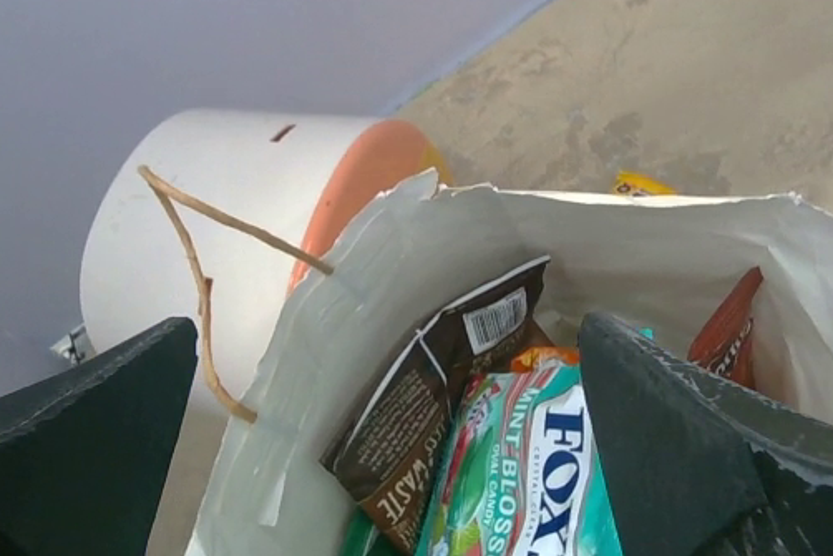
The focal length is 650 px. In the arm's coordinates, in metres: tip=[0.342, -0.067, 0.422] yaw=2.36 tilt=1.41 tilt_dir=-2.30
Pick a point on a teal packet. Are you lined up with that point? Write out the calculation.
Teal packet: pixel (518, 538)
Spot straight below the gripper: (518, 477)
Gap right in the picture ≈ -0.002 m
Gap up in the picture ≈ -0.025 m
Picture right, in the arm's axes = (cos(yaw), sin(yaw)) = (cos(2.36), sin(2.36)) = (-0.710, 0.704)
Picture up, in the arm's axes = (-sin(yaw), cos(yaw)) = (-0.704, -0.710)
Move = gap right × picture right + gap up × picture up = -0.002 × (-0.710, 0.704) + (-0.025) × (-0.704, -0.710) = (0.019, 0.016) m
Goal = tip + move = (0.342, -0.067) + (0.019, 0.016) = (0.361, -0.051) m
Distance to move = √(0.019² + 0.016²) = 0.025 m
Lined up (within 0.02 m)? 0.025 ≥ 0.02, so no
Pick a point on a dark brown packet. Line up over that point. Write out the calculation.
Dark brown packet: pixel (382, 455)
Spot straight below the gripper: (518, 477)
Gap right in the picture ≈ -0.072 m
Gap up in the picture ≈ 0.017 m
Picture right, in the arm's axes = (cos(yaw), sin(yaw)) = (cos(2.36), sin(2.36)) = (-0.710, 0.704)
Picture up, in the arm's axes = (-sin(yaw), cos(yaw)) = (-0.704, -0.710)
Move = gap right × picture right + gap up × picture up = -0.072 × (-0.710, 0.704) + 0.017 × (-0.704, -0.710) = (0.039, -0.063) m
Goal = tip + move = (0.342, -0.067) + (0.039, -0.063) = (0.381, -0.130) m
Distance to move = √(0.039² + (-0.063)²) = 0.074 m
Lined up before the move (within 0.02 m)? 0.074 ≥ 0.02, so no
